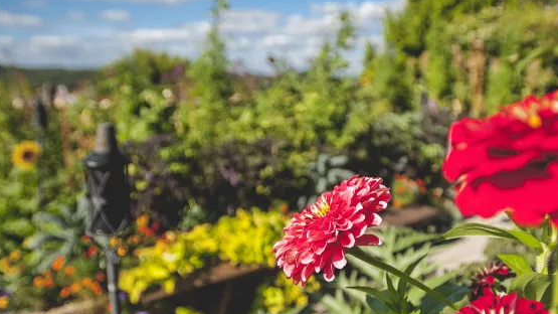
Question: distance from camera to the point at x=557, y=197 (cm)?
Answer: 19.8 cm.

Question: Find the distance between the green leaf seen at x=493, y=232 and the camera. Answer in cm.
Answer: 25.3 cm.

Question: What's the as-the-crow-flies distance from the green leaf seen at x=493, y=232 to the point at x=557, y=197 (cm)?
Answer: 5.8 cm.

